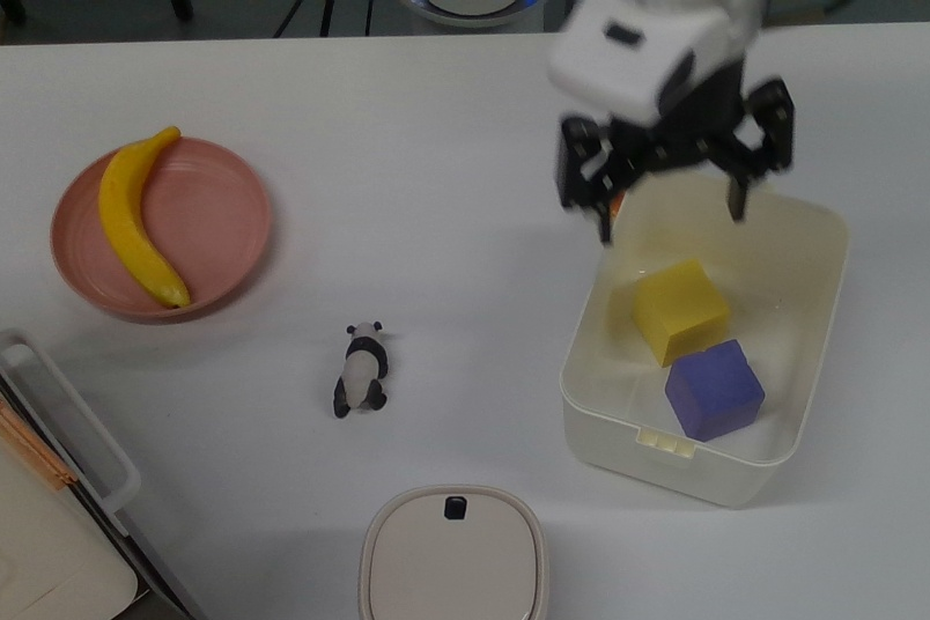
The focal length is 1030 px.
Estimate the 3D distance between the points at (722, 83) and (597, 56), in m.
0.09
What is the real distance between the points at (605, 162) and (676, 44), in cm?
15.5
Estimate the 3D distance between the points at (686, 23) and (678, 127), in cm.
8.4
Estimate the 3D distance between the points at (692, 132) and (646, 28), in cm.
9.1
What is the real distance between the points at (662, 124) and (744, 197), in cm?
12.0
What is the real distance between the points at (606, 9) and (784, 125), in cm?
16.5
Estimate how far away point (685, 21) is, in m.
0.51
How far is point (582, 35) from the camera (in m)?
0.52
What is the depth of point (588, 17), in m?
0.53
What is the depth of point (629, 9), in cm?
52.0
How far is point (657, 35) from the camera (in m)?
0.51
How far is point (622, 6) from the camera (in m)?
0.52
